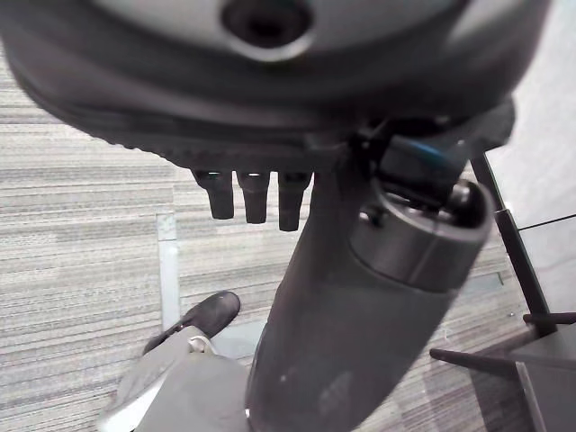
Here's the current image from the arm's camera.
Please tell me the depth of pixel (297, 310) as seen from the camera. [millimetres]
95
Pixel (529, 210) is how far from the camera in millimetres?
832
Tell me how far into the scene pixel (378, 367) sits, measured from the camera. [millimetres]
85
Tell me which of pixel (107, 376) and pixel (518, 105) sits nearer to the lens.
pixel (107, 376)
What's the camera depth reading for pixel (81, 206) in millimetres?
544
